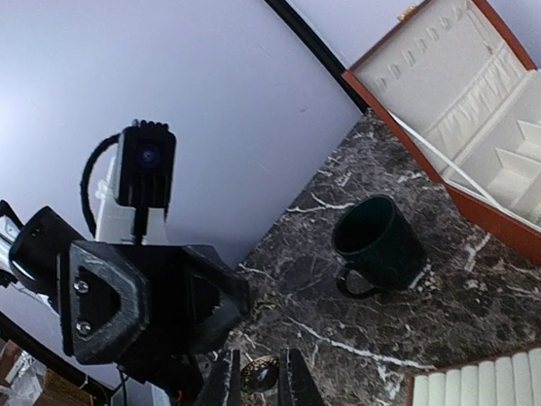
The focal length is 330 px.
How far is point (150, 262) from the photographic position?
0.600 ft

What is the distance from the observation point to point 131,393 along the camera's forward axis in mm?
617

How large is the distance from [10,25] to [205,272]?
2.524ft

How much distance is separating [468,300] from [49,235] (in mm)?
390

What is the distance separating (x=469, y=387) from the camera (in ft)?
0.694

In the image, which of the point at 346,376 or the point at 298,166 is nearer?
the point at 346,376

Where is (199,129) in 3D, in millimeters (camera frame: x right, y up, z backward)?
(-155, 161, -713)

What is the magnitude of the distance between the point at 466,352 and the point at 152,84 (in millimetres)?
718

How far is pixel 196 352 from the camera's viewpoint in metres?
0.180

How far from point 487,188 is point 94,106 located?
718 mm

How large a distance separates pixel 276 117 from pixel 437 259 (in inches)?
21.05

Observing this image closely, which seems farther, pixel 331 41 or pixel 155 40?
pixel 331 41

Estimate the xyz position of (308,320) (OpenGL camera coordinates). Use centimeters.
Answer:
(5.5, -16.5, -44.7)

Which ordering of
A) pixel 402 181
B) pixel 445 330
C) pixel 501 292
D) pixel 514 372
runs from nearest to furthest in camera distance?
pixel 514 372 < pixel 501 292 < pixel 445 330 < pixel 402 181

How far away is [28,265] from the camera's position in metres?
0.213

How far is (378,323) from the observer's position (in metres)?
0.359

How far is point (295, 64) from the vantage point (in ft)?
2.597

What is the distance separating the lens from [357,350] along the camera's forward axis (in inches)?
13.85

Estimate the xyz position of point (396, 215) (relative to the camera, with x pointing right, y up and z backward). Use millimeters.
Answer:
(137, -14, -345)

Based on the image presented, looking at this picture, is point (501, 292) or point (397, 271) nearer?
point (501, 292)

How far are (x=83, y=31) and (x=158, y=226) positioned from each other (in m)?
0.637

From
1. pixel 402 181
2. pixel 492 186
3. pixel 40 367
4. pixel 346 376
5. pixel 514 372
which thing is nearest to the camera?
pixel 514 372

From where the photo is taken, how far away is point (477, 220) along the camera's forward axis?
0.333 m
